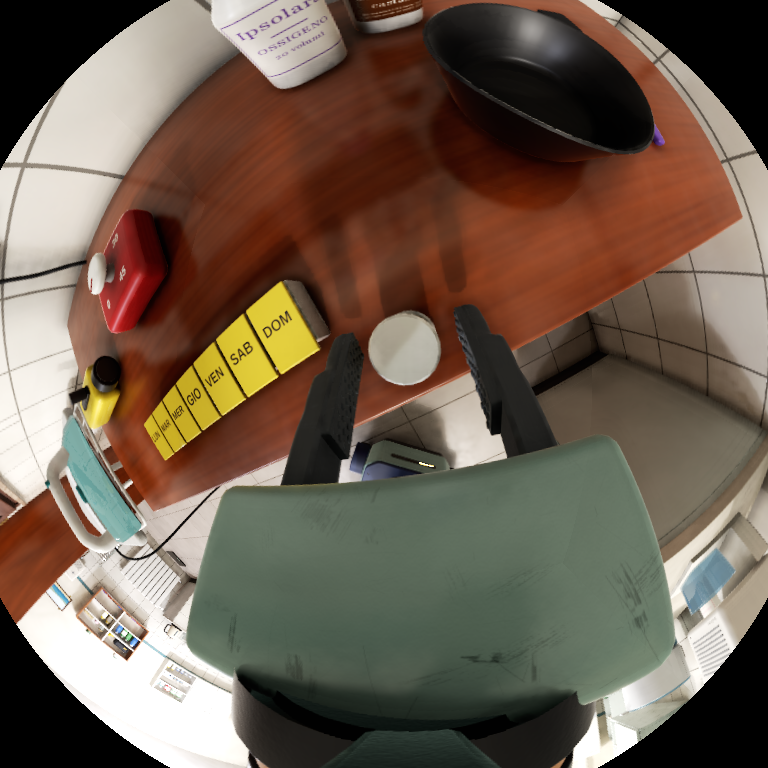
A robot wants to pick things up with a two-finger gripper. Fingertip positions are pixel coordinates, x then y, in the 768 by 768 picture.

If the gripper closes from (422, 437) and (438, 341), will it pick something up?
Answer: No

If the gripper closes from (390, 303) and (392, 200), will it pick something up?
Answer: No

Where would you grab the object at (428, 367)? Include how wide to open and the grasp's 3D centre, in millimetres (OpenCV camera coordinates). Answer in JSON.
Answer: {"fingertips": [[363, 319], [455, 360]], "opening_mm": 50, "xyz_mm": [12, -22, 128]}

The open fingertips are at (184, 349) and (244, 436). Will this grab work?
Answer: Yes

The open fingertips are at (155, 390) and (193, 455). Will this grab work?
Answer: No

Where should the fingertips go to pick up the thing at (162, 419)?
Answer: [[193, 354], [235, 426]]

